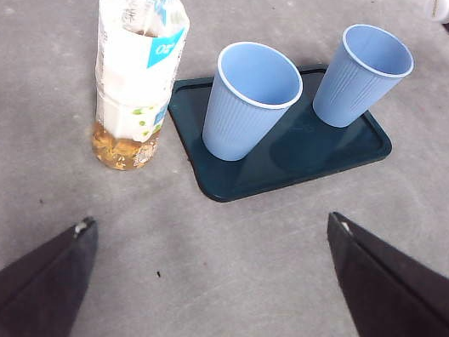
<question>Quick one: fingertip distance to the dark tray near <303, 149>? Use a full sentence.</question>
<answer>Distance from the claw tips to the dark tray near <303, 149> is estimated at 347 mm.</answer>
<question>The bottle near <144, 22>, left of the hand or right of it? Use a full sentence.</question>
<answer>Compared with the jaws, the bottle near <144, 22> is off to the left.</answer>
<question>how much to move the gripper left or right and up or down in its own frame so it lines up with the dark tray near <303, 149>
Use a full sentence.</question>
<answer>To center the dark tray near <303, 149> on the tool axis, the gripper moves 104 mm to the right and 106 mm down.</answer>
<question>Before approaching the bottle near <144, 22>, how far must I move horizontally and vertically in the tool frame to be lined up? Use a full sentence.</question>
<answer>In the tool frame, pointing the fingers straight at the bottle near <144, 22> calls for a shift of 47 mm to the left and 51 mm up.</answer>
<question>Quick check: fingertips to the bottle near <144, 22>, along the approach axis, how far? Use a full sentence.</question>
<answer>For the fingertips to be even with the bottle near <144, 22>, the arm must advance 156 mm.</answer>
